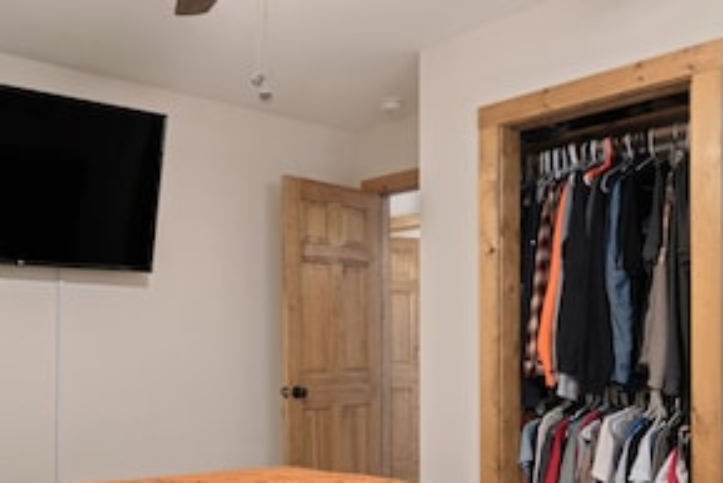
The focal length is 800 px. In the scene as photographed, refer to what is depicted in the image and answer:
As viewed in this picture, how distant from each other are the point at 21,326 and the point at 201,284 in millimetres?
998

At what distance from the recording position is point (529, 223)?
361 cm

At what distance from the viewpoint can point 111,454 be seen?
11.8 ft

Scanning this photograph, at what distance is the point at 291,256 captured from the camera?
4.20 m

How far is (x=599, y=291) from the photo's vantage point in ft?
10.5

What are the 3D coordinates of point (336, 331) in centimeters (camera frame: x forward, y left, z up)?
(446, 15, -51)

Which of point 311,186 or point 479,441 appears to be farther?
point 311,186

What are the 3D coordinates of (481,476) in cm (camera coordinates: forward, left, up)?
(328, -48, -97)

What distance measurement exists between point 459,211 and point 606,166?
584mm

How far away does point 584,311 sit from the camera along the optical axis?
3.22 m

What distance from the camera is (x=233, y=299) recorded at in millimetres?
4231

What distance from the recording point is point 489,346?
3321 millimetres

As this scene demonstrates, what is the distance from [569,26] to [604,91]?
0.31m

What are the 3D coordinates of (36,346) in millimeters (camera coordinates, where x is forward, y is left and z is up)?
(3431, 1486, -474)

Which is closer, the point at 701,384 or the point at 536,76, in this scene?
the point at 701,384

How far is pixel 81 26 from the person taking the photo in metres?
3.26

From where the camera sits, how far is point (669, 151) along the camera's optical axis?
10.6 feet

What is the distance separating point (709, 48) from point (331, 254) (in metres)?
2.15

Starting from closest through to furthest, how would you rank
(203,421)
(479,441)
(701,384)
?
1. (701,384)
2. (479,441)
3. (203,421)

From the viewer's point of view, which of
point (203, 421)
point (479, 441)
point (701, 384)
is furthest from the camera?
point (203, 421)

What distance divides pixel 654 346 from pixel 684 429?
0.31m

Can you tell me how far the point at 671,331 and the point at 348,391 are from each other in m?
1.97

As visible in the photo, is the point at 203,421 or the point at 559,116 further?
the point at 203,421
